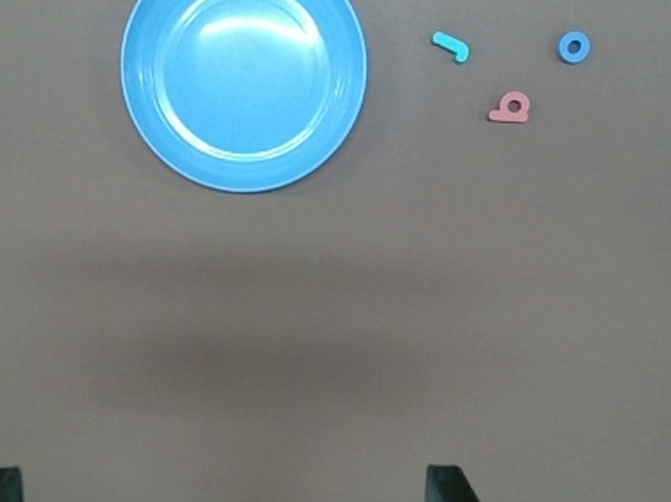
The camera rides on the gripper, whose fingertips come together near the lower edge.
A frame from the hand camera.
**How far forward must the end effector still travel before its fingertips draw level with the blue plate near <243, 66>, in millimetres? A rough figure will do.**
414 mm

